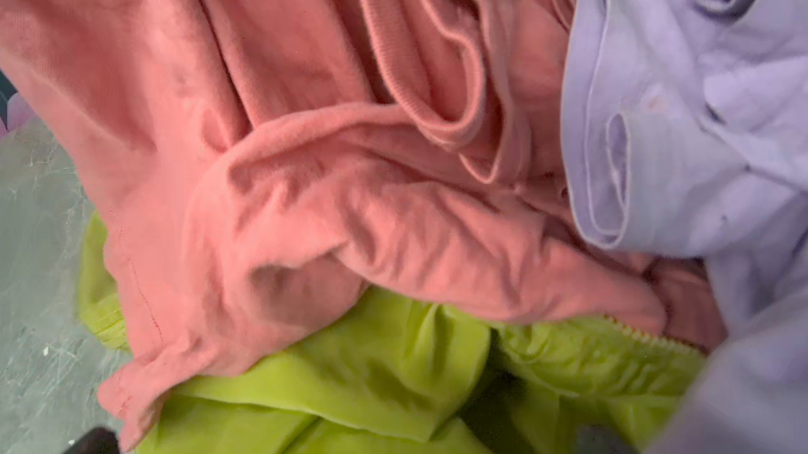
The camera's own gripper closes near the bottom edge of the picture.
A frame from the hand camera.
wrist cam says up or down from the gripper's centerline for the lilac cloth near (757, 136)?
Up.

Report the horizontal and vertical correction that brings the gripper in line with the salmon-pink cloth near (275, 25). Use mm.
Left 22 mm / up 62 mm.

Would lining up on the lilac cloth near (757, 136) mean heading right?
Yep.

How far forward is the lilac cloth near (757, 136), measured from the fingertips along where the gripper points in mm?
Approximately 83 mm.

